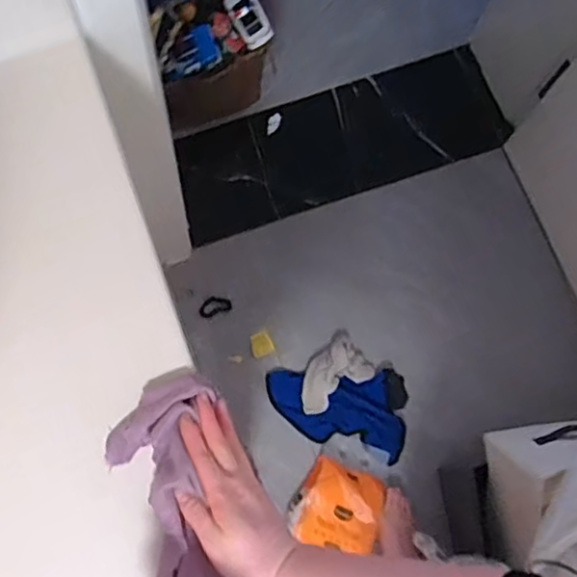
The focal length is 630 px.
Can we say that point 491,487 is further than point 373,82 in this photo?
No

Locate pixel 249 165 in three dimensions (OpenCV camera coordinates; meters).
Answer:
(-0.100, -0.303, 1.547)

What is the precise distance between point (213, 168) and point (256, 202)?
13.7 cm

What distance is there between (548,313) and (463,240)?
24.5cm

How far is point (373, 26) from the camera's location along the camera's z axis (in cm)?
176.2

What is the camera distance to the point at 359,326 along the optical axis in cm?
147.9

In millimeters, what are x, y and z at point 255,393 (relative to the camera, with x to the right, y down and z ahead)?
(-76, 237, 1406)

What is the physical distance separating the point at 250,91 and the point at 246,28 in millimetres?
193

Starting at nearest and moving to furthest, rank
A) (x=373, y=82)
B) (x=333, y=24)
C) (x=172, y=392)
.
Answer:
(x=172, y=392)
(x=373, y=82)
(x=333, y=24)

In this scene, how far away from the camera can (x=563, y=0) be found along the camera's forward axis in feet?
4.421

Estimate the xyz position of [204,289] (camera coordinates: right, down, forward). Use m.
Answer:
(-0.194, 0.002, 1.428)

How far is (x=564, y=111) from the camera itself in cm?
146.0

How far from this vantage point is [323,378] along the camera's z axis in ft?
4.486

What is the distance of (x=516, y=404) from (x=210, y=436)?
1034 mm

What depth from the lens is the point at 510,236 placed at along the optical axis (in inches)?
60.15

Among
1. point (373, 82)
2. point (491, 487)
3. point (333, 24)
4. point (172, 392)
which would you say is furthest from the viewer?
point (333, 24)

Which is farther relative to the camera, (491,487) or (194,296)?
(194,296)

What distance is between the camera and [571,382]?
4.606 ft

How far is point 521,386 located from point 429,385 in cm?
19.1

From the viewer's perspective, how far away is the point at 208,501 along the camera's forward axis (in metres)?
0.507

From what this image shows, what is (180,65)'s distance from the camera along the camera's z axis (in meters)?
1.323

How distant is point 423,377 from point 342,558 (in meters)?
1.005
